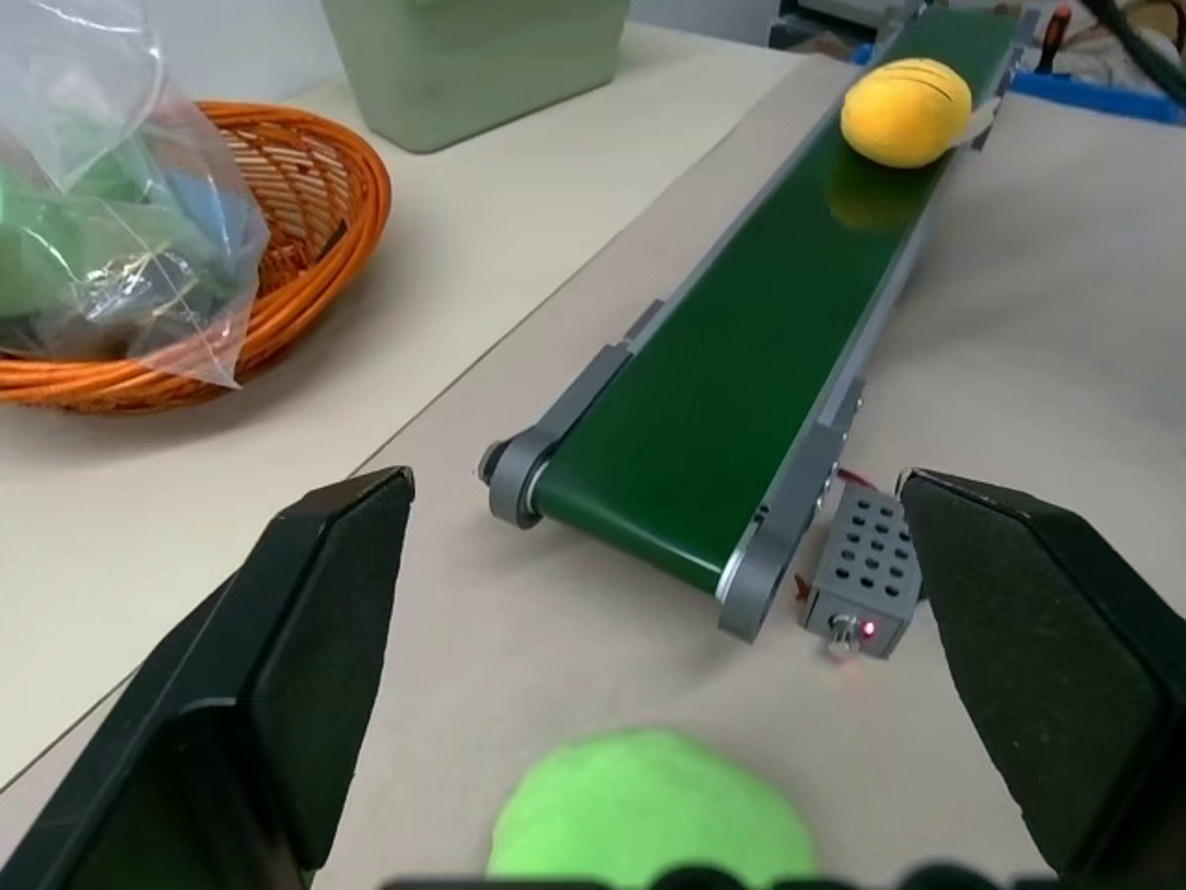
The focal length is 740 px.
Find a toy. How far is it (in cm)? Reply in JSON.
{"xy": [907, 108], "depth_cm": 42.2}
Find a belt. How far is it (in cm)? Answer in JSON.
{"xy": [740, 392], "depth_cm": 30.4}
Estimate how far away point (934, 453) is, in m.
0.362
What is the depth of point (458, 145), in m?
0.600
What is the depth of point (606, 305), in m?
0.453
